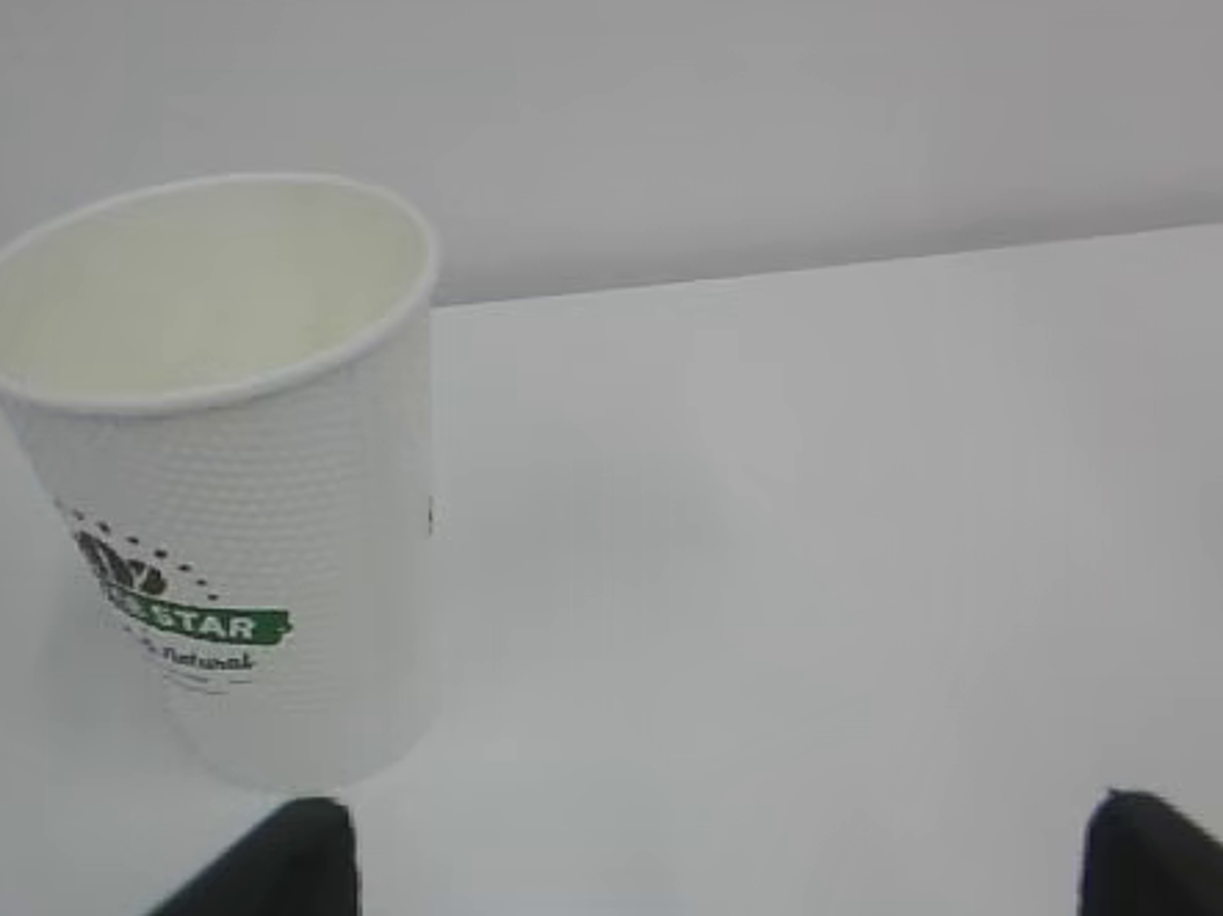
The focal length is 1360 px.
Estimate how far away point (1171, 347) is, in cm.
45.5
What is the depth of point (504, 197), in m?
0.482
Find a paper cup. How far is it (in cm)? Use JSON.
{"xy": [228, 474], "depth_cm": 23.9}
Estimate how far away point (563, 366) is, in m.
0.450
